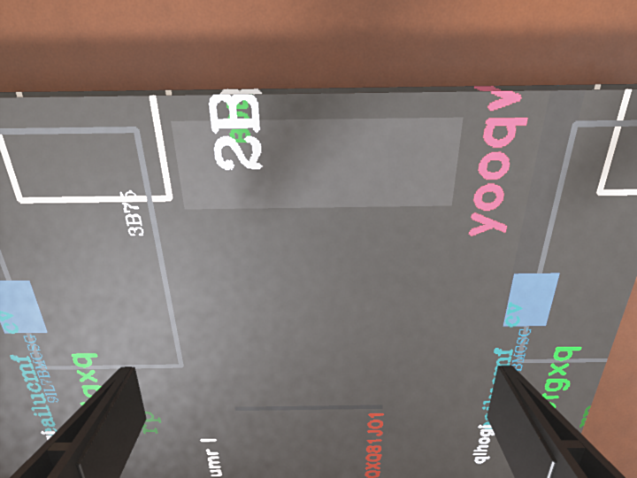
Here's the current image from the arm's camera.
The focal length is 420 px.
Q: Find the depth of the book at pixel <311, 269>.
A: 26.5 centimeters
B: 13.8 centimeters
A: B
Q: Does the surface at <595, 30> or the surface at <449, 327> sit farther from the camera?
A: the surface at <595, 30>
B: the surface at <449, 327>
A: B
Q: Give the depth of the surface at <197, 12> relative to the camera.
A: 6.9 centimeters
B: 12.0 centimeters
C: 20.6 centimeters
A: B
